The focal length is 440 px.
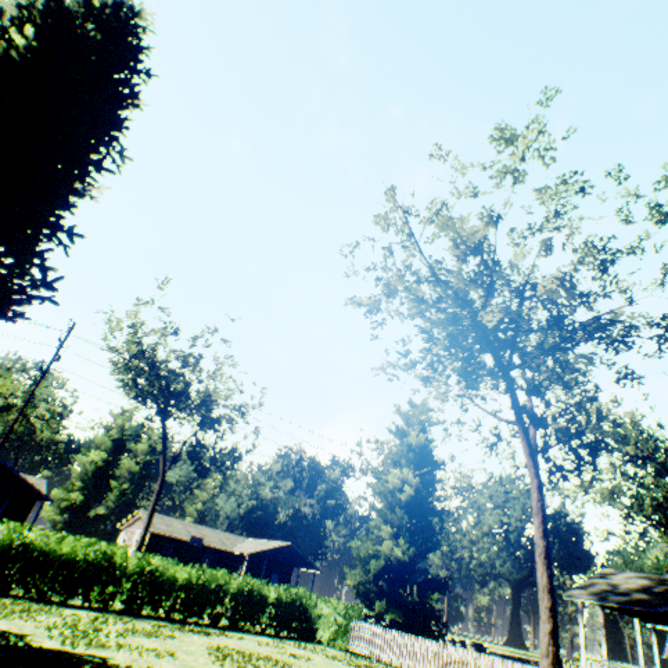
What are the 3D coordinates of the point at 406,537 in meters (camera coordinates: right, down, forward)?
(5.05, 13.82, 30.10)

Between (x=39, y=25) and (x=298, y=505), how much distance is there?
6825 cm

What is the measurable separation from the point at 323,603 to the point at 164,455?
22.6 m

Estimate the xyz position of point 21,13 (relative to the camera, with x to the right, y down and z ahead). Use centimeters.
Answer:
(-898, -927, 1315)

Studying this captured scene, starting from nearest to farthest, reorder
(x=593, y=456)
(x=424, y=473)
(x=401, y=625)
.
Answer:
(x=593, y=456)
(x=401, y=625)
(x=424, y=473)

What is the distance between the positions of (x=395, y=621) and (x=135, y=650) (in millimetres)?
20583

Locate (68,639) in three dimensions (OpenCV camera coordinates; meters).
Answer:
(-6.67, 7.74, 11.65)

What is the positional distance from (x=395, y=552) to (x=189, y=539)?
33.3 metres

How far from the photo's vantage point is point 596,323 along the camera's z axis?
18800 millimetres

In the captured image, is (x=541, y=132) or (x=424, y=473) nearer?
(x=541, y=132)

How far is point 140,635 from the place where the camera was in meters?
14.2

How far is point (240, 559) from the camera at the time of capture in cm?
5631

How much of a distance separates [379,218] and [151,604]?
852 inches

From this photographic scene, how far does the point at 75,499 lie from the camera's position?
75345mm

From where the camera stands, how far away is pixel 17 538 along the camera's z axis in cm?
1746

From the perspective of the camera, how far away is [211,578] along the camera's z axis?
70.2ft

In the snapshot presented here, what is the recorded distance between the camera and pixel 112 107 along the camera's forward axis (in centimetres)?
1592

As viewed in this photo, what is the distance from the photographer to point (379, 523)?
1256 inches

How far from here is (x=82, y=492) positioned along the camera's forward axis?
7747 centimetres

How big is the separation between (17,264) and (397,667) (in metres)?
21.5

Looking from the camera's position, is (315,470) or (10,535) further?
(315,470)

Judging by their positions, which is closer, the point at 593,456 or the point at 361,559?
the point at 593,456

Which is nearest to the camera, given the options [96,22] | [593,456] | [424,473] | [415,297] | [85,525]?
[96,22]
